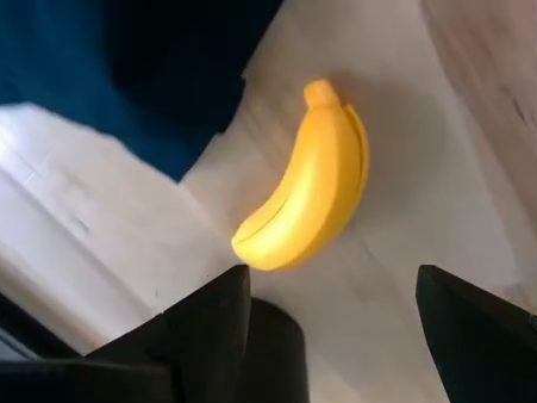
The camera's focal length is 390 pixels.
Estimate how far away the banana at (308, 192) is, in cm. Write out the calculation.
Physical span ≈ 8.0 cm
Opposite edges: (272, 269), (351, 105)
Span in the image = √((351 − 272)² + (269 − 105)²) = 182 px
Depth = focal length × physical span ÷ span in the image = 390 × 8.0 ÷ 182 = 17.1 cm
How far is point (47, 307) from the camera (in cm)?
28.2
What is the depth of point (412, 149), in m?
0.178
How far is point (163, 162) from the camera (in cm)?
17.0
